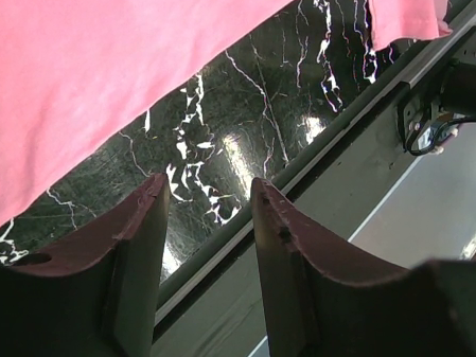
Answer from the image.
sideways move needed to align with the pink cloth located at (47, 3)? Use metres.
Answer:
left: 0.083 metres
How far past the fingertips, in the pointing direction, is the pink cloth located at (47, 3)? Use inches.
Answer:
around 3.9 inches
